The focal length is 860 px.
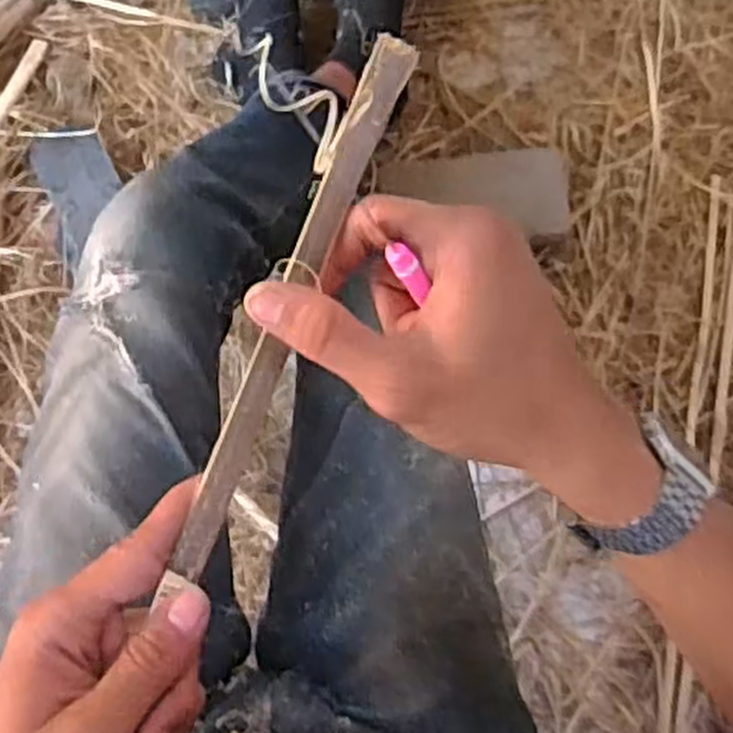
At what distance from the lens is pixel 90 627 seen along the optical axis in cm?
31.6

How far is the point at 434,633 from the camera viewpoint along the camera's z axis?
569mm

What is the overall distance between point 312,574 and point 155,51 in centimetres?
71.9

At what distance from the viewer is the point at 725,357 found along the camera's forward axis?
39.58 inches

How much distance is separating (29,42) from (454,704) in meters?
0.894

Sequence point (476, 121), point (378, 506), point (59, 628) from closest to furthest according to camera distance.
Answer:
point (59, 628) → point (378, 506) → point (476, 121)

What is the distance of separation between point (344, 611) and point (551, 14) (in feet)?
2.957

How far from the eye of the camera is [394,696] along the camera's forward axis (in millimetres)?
544

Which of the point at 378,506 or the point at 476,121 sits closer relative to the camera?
the point at 378,506

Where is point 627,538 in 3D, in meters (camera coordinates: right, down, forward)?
(0.097, 0.064, 0.344)

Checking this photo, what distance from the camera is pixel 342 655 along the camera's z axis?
1.837 ft

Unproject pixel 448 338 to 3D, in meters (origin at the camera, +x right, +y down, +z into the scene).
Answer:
(0.027, -0.011, 0.312)

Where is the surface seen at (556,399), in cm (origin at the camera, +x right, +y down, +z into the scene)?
(6.8, 1.1, 32.8)

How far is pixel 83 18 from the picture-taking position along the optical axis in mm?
1030

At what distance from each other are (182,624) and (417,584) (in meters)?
0.293

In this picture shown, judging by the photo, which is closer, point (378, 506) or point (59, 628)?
point (59, 628)

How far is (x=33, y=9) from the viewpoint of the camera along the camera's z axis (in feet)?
3.401

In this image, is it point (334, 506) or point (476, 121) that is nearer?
point (334, 506)

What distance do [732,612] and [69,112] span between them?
36.10 inches

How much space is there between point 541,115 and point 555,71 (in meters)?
0.098

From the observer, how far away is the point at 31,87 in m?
0.978

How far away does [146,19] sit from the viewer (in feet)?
3.413

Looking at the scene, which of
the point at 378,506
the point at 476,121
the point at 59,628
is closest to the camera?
the point at 59,628
